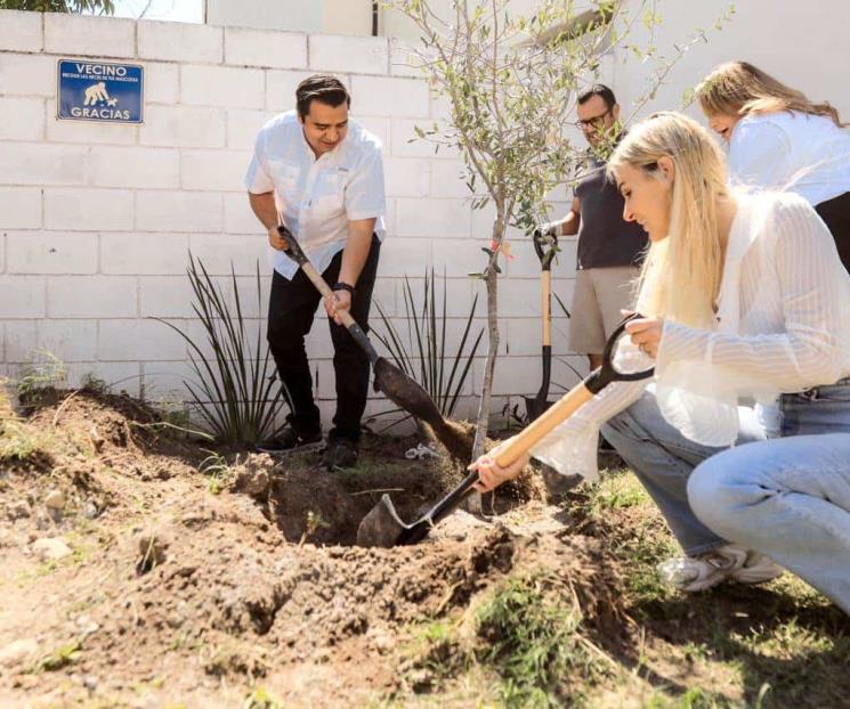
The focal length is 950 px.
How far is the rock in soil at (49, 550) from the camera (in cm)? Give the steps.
Edge pixels: (31, 549), (71, 549)
True size: about 12.1 cm
Apparent size = 71 - 31 = 40 px
Distance = focal length * true size / apparent size = 950 * 12.1 / 40 = 287.4 cm
